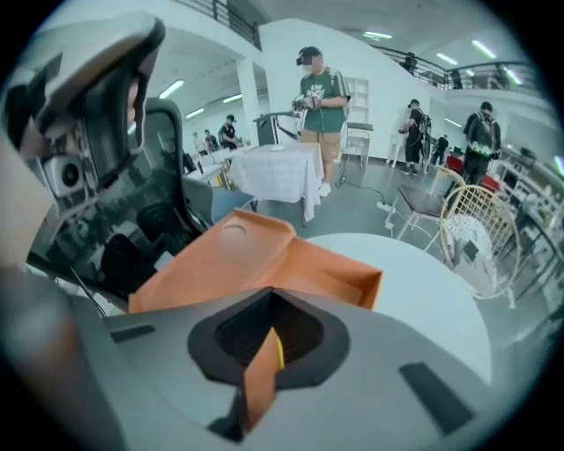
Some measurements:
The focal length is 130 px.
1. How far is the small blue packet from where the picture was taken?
There isn't a small blue packet in this view.
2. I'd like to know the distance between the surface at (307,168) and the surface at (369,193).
131.1 centimetres
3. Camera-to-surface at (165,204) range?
35.9 centimetres
